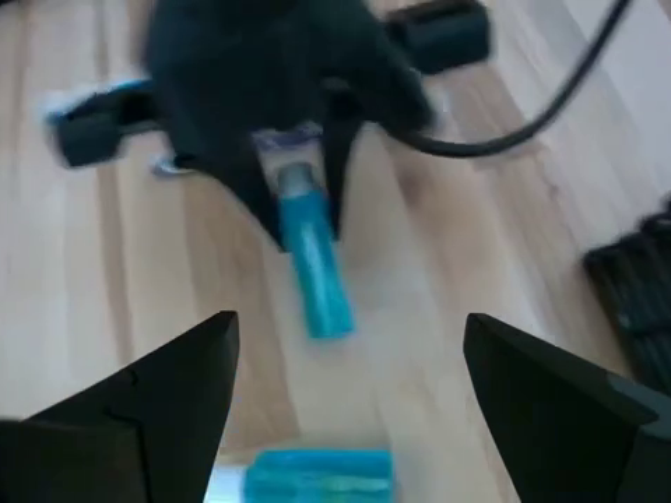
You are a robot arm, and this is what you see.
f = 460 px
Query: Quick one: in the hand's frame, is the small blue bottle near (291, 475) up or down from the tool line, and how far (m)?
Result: Down 0.118 metres
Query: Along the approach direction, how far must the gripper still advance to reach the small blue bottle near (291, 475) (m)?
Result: 0.068 metres
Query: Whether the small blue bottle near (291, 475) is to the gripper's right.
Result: No
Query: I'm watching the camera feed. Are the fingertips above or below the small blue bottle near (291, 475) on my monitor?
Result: Above
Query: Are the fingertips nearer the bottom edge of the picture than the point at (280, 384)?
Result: No
